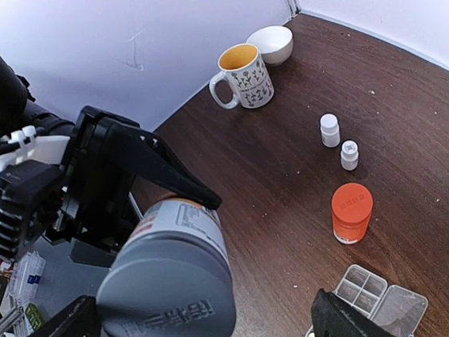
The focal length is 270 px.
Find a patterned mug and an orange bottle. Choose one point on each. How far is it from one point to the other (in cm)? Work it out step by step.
Patterned mug: pixel (258, 89), depth ≈ 52.4 cm
Orange bottle: pixel (351, 201), depth ≈ 28.4 cm
Offset across the image ≈ 20.8 cm
Depth offset = 52.4 - 28.4 = 24.0 cm
Total distance = sqrt(offset across the image^2 + depth offset^2) = sqrt(20.8^2 + 24.0^2) = 31.8 cm
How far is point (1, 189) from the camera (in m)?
0.086
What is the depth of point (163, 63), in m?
0.660
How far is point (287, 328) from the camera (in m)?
0.332
